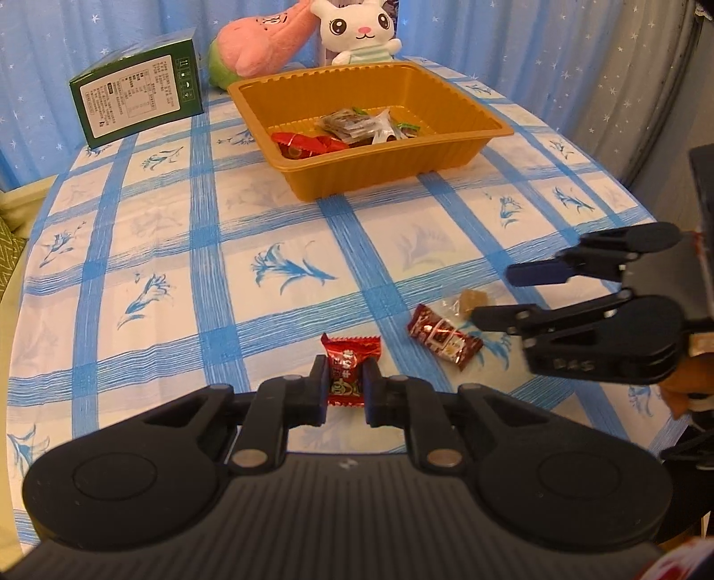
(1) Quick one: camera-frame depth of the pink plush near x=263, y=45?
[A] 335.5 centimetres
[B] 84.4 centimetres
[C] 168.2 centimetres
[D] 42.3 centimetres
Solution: D
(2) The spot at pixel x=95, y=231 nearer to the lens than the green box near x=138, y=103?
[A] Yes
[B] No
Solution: A
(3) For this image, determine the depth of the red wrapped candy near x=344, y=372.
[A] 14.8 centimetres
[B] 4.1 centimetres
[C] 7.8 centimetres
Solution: A
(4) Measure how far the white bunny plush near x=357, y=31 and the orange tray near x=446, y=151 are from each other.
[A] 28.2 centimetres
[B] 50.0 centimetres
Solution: A
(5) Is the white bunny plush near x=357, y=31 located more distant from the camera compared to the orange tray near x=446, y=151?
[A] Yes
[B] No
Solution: A
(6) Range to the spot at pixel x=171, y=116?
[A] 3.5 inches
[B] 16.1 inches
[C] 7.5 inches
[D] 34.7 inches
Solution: B
